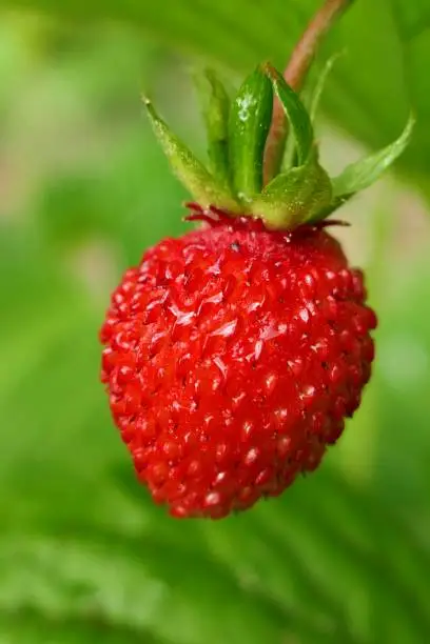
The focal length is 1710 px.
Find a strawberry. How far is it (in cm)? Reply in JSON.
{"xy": [240, 319], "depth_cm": 8.4}
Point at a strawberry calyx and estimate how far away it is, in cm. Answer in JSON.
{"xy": [248, 156], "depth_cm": 8.5}
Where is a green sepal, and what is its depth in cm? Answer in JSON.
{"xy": [250, 134], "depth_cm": 8.4}
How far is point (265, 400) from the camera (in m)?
0.084
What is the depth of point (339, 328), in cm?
8.5
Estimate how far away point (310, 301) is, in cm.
8.4
